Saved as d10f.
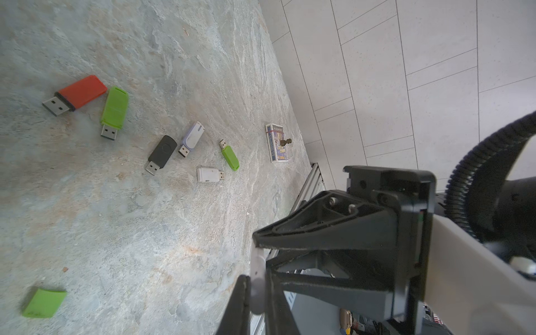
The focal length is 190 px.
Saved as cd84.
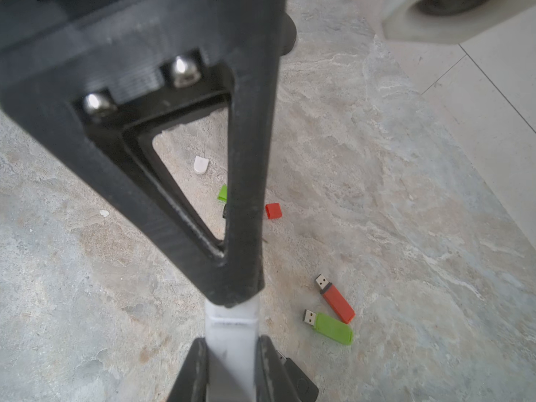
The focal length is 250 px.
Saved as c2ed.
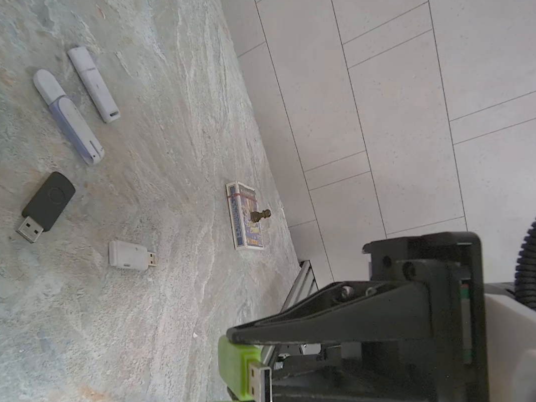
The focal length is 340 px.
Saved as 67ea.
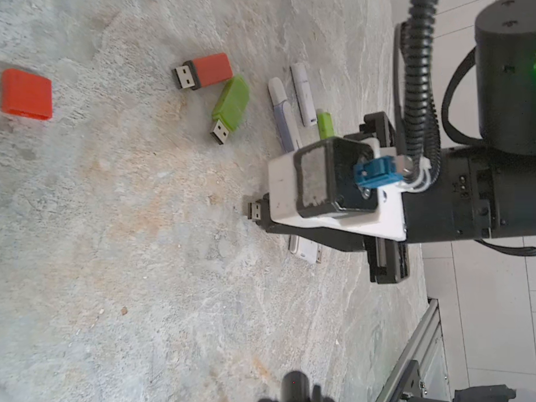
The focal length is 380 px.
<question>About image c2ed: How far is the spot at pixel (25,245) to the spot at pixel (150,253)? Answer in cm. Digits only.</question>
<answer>10.7</answer>
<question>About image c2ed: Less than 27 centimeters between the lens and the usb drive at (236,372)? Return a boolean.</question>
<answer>true</answer>
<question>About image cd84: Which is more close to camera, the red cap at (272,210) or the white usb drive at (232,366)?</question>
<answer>white usb drive</answer>
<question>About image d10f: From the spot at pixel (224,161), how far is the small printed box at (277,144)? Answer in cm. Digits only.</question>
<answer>16.6</answer>
